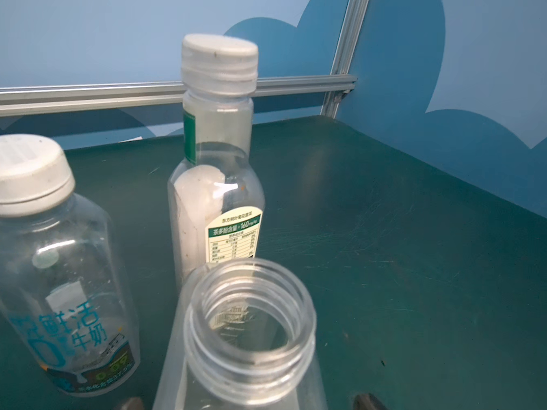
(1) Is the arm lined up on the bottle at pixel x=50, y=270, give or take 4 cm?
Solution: No.
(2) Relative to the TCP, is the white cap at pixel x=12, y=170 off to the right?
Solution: No.
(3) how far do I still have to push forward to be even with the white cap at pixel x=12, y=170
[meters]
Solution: 0.046 m.
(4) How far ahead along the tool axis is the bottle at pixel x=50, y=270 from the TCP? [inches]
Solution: 1.8 in.
